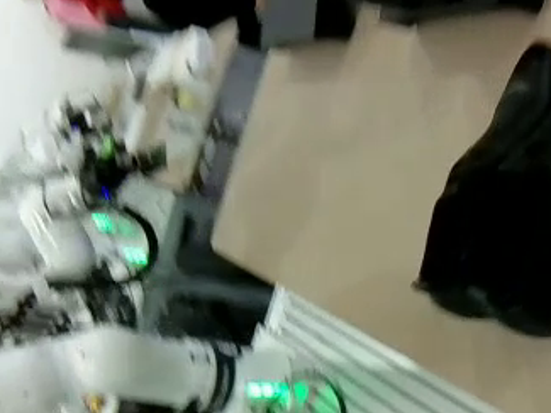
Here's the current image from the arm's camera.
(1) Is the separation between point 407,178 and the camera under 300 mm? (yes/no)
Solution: no
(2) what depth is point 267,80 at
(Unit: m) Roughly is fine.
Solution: 1.20 m
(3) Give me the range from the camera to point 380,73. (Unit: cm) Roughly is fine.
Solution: 83 cm
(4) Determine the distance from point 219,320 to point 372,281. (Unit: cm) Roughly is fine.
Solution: 202 cm
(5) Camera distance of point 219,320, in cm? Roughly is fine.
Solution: 267 cm
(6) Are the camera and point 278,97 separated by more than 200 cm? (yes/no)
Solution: no
